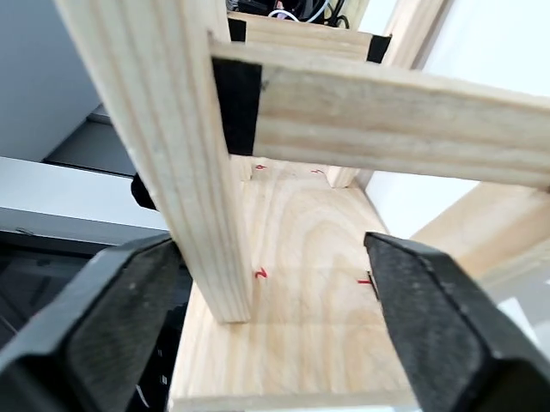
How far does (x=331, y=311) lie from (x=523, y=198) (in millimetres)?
96

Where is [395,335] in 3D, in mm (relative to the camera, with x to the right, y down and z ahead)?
(37, 35, 81)

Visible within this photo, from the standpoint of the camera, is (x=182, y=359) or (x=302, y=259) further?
(x=302, y=259)

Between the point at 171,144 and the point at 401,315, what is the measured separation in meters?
0.076

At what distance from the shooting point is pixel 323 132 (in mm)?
61

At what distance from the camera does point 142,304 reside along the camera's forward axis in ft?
0.237

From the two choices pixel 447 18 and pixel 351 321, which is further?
pixel 447 18

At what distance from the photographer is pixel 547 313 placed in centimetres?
10.5

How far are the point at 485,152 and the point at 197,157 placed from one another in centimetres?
7.1

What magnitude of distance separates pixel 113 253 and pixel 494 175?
107mm

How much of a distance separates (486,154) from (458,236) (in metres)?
0.061

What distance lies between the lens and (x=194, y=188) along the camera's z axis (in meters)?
0.065

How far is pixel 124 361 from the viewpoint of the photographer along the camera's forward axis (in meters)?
0.064

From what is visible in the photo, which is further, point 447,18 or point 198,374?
point 447,18

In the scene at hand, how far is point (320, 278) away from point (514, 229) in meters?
0.095

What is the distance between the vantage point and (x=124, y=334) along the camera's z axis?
0.064m

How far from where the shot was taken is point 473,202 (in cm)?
10.9

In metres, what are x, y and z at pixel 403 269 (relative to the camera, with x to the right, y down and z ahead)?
(0.037, 0.014, 0.075)

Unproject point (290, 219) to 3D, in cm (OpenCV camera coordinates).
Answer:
(1.3, -0.1, 20.6)

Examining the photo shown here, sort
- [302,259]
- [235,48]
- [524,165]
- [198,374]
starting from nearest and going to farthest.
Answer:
[235,48], [524,165], [198,374], [302,259]

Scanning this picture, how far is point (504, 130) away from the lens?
61 millimetres

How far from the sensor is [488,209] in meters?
0.101

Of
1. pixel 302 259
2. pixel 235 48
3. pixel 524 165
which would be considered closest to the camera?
pixel 235 48
